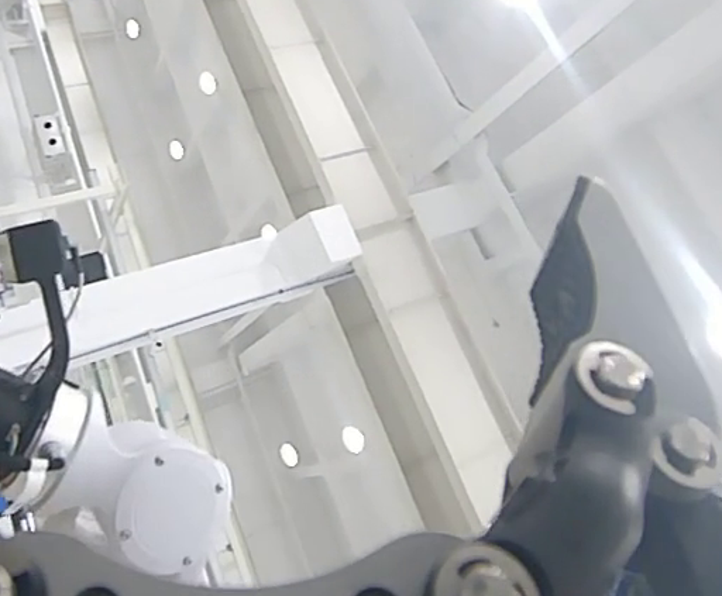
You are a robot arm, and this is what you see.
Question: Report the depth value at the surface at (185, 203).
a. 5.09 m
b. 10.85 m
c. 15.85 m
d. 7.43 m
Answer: b. 10.85 m

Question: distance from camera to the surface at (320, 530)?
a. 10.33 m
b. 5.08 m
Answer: a. 10.33 m

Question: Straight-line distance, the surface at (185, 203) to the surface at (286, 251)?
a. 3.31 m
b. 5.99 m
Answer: a. 3.31 m

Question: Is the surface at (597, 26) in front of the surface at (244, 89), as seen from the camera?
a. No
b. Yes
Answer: b. Yes

